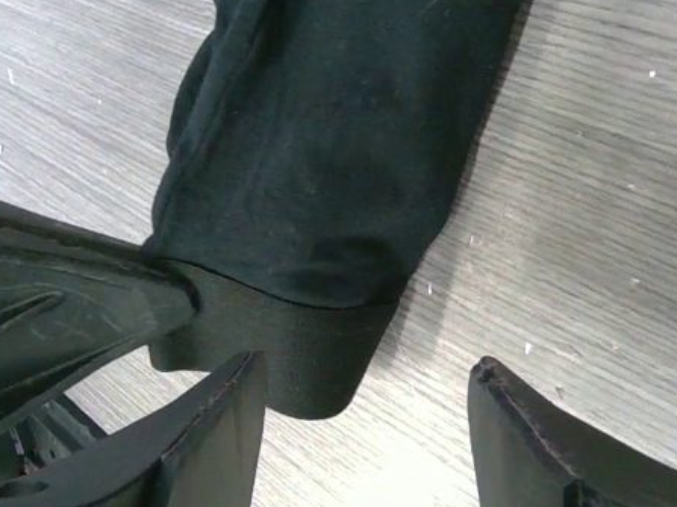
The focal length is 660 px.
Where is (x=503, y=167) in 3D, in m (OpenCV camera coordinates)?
(0.045, -0.023, 0.175)

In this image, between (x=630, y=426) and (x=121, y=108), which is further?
(x=121, y=108)

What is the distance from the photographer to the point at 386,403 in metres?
0.22

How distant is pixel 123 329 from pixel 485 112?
114mm

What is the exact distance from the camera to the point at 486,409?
122 mm

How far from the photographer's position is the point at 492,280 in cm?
18.4

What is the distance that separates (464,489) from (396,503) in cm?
3.2

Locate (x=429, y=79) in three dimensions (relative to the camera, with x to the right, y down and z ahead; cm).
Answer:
(2.3, -4.2, 16.2)

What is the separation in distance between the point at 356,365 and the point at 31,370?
88 millimetres

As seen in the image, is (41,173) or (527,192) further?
(41,173)

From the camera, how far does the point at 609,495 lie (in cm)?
6.8

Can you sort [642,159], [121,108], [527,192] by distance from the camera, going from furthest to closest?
[121,108]
[527,192]
[642,159]

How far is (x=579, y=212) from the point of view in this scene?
164mm

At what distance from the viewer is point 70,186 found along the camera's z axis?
321 millimetres

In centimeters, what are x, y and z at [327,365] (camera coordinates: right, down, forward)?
(-0.3, 3.2, 18.8)

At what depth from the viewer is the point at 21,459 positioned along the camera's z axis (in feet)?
1.30

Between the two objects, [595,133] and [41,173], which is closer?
[595,133]

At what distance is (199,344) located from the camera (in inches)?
7.58

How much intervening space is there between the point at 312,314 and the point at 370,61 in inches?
2.67

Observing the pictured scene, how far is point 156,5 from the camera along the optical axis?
0.25 m

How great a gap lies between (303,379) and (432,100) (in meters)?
0.09

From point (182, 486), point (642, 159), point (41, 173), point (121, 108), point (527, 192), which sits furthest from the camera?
point (41, 173)

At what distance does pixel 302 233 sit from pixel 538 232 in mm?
63
